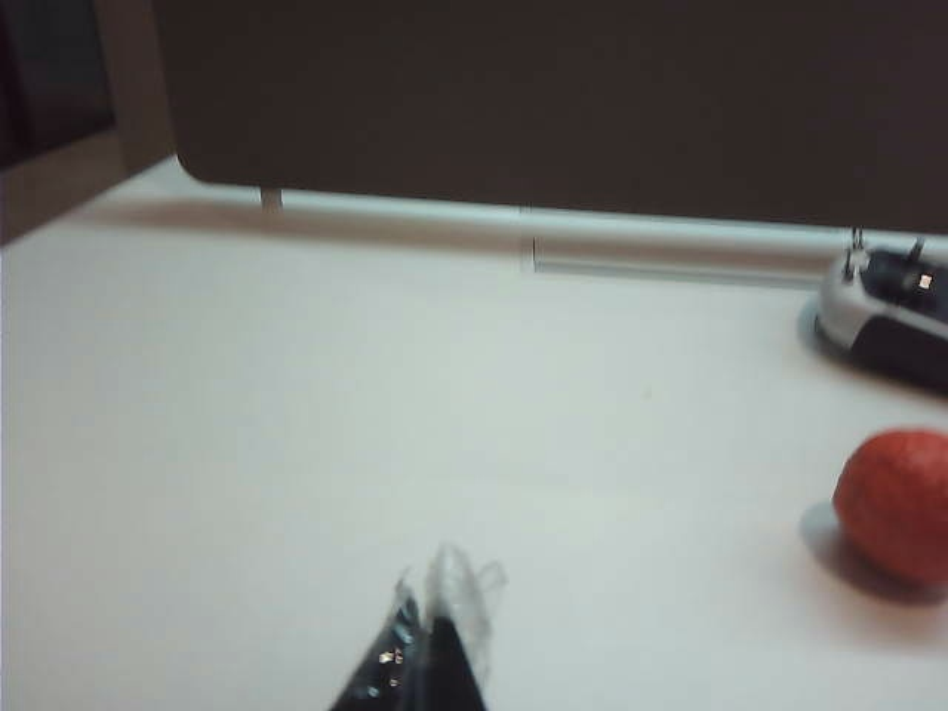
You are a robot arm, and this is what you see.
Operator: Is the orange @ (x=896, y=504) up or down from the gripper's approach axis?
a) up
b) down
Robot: b)
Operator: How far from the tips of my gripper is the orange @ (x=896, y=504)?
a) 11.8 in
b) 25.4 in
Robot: a)
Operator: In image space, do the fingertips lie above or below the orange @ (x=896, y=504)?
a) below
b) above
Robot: a)
